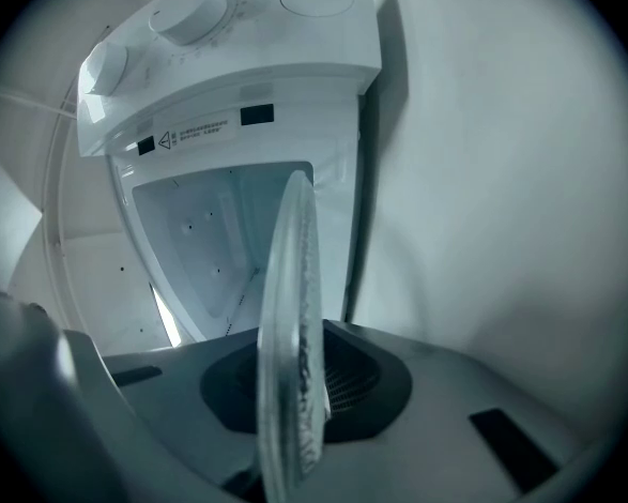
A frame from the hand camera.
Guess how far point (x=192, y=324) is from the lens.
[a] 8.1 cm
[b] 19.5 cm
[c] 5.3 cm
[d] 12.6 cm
[b] 19.5 cm
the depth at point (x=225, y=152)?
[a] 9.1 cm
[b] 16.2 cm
[a] 9.1 cm
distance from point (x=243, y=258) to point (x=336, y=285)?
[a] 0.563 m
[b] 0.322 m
[b] 0.322 m
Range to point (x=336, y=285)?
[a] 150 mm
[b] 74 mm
[a] 150 mm
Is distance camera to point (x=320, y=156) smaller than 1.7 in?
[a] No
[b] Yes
[a] No
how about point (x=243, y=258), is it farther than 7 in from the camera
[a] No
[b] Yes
[b] Yes
